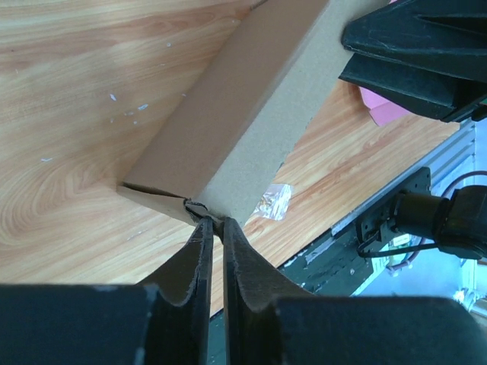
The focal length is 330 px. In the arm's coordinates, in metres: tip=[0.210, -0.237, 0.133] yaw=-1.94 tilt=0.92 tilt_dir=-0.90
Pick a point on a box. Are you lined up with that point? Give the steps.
Box: at (211, 160)
Going straight down, the gripper lands at: (171, 206)
Error right in the image ~ 0.008 m
Error up in the image ~ 0.028 m
Image right, in the arm's axes = (cos(yaw), sin(yaw)) = (cos(-1.94), sin(-1.94)) = (-0.361, -0.933)
Image up, in the arm's axes = (-sin(yaw), cos(yaw)) = (0.933, -0.361)
Move = error right * image right + error up * image up = 0.008 * (-0.361, -0.933) + 0.028 * (0.933, -0.361) = (0.023, -0.018) m
Target = tip + move = (0.210, -0.237) + (0.023, -0.018) = (0.233, -0.255) m
Distance to move = sqrt(0.023**2 + (-0.018)**2) = 0.029 m
Lined up (within 0.02 m)? 0.029 >= 0.02, so no
